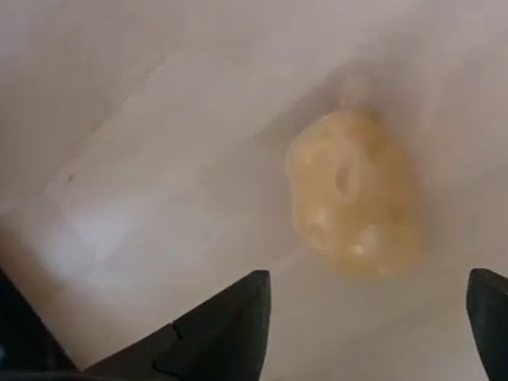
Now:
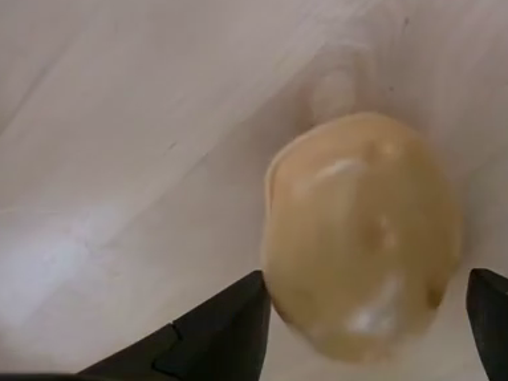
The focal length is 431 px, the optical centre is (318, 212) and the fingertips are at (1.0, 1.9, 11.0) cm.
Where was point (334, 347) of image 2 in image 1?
[343, 264]
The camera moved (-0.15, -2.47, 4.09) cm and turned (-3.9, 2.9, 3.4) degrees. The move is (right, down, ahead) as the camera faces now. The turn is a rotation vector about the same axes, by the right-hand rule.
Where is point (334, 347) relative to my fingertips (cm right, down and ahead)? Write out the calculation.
Same point in image 1: (343, 264)
Lens distortion: small
With the camera's turn undone = (343, 264) rotated by (3.9, -2.9, -3.4) degrees = (323, 233)
Parallax in y = 233 - 347 = -114 px
Pixels from centre = 233 - 212 = 21 px
Depth = (focal length * move down - pixels from centre * move ahead) / parallax = (431 * (-2.47) - 21 * 4.09) / (-114) = (-1064.57 - 85.89) / (-114) = -1150.46 / (-114) = 10.1 cm
Right of the camera = (x - centre x) * depth / focal length = (334 - 318) * 10.1 / 431 = 0.4 cm
Down from the camera = (y - centre y) * depth / focal length = (347 - 212) * 10.1 / 431 = 3.2 cm
From the fingertips = (right, down, depth) - fingertips = (0.4, 3.2, 10.1) - (1.0, 1.9, 11.0) = (-0.6, 1.3, -0.9) cm
Between the fingers? yes
